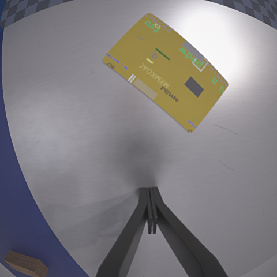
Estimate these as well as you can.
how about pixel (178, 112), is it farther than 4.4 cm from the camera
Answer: yes
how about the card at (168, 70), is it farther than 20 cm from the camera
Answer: no
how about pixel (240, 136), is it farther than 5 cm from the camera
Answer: yes
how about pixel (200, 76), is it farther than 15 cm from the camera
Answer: no
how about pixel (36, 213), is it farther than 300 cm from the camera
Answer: no
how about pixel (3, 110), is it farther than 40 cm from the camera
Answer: yes
